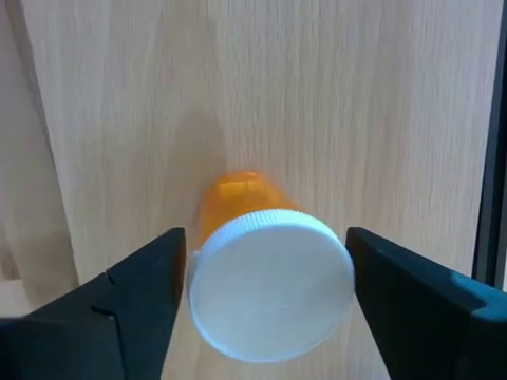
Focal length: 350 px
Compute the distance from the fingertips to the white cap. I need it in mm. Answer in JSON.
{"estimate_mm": 24}
